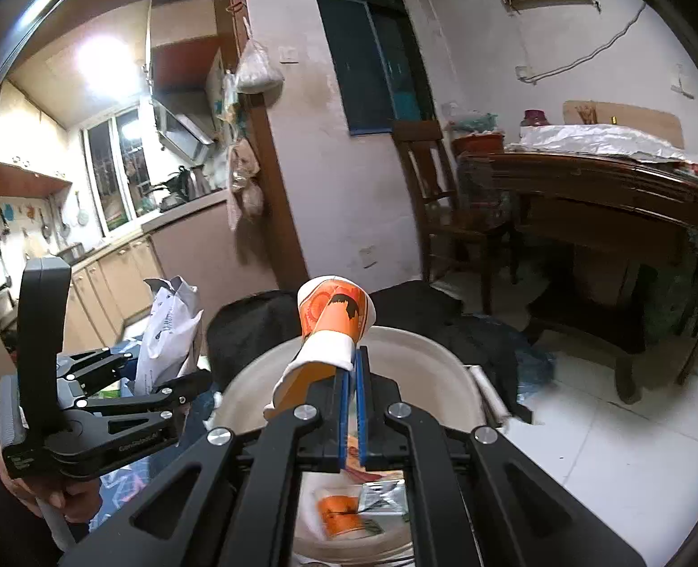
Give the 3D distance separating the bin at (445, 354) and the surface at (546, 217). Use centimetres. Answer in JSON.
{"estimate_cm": 52.4}
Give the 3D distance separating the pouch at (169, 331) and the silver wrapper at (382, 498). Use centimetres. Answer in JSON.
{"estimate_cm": 24.3}
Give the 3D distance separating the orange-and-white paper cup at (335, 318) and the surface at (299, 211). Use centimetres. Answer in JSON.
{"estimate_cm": 97.6}
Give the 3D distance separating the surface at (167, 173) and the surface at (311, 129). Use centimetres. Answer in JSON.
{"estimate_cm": 238.0}
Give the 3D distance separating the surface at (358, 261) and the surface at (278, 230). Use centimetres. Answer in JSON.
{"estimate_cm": 39.8}
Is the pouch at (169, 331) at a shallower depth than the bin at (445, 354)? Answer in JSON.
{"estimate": true}
